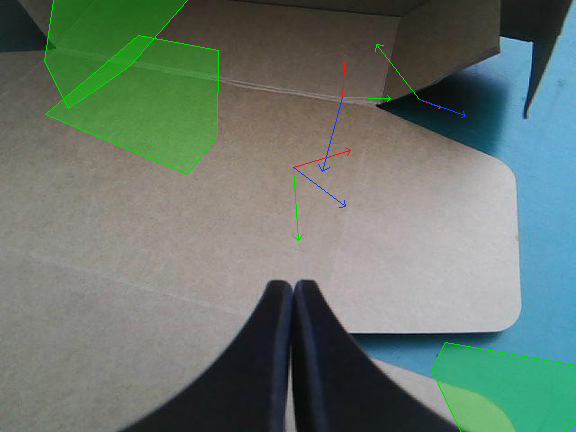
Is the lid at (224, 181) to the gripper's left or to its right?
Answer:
left
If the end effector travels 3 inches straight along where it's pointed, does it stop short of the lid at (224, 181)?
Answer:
yes
